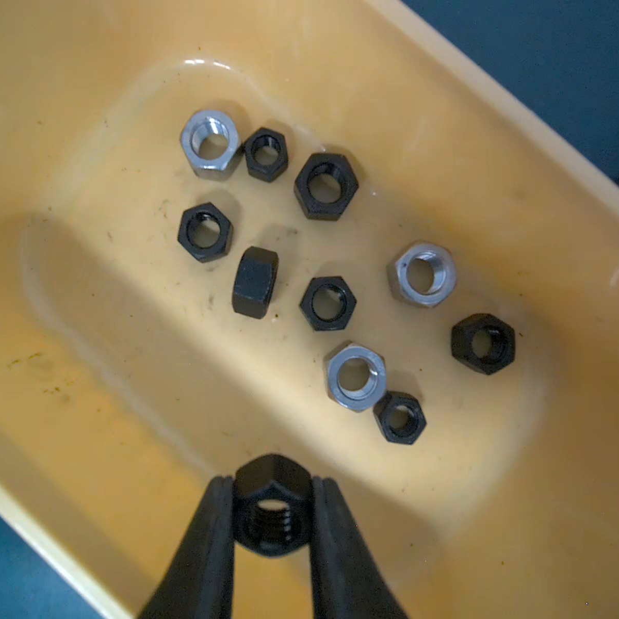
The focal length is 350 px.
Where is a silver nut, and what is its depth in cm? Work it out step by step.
Location: (208, 123)
Opposite edges: (181, 145), (240, 145)
Apparent size = 240 - 181 = 59 px
True size ≈ 2.5 cm
Depth = focal length * true size / apparent size = 350 * 2.5 / 59 = 14.8 cm
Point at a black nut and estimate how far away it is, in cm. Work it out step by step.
Location: (273, 484)
Opposite edges: (234, 504), (312, 506)
Apparent size = sqrt((312 - 234)^2 + (506 - 504)^2) = 78 px
True size ≈ 1.9 cm
Depth = focal length * true size / apparent size = 350 * 1.9 / 78 = 8.5 cm
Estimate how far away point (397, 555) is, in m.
0.146
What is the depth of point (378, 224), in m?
0.153
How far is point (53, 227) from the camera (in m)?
0.153
